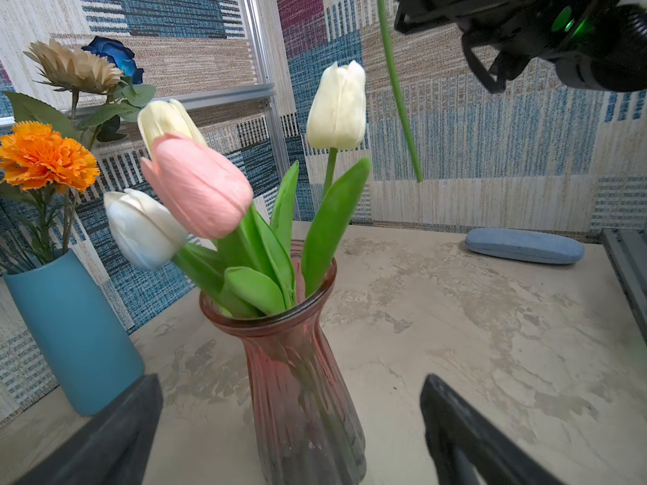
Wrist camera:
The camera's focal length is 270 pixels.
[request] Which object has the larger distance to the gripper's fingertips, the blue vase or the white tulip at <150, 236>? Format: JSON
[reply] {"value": "blue vase"}
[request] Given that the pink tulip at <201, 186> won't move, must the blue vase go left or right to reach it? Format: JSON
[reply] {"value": "right"}
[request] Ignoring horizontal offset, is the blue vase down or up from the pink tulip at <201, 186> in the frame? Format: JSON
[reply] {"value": "down"}
